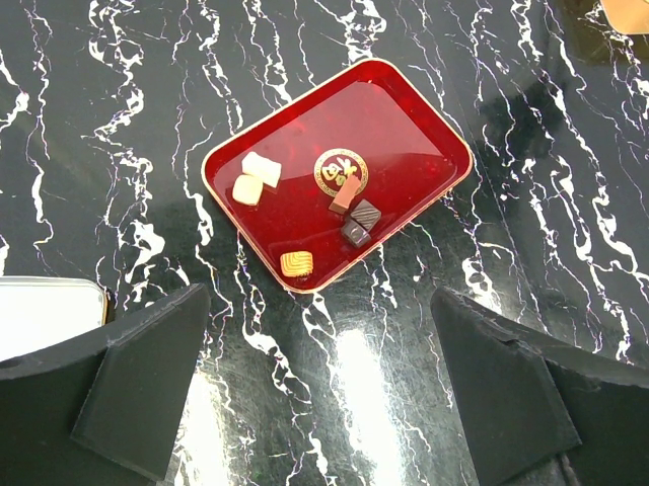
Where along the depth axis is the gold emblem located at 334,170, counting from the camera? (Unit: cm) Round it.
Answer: ~40 cm
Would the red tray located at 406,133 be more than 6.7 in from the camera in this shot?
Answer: yes
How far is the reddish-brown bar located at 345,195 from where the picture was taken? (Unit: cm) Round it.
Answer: ~37 cm
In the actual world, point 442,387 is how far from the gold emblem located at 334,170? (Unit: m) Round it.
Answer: ~0.23 m
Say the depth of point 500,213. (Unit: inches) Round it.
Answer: ~16 in
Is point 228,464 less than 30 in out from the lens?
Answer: yes
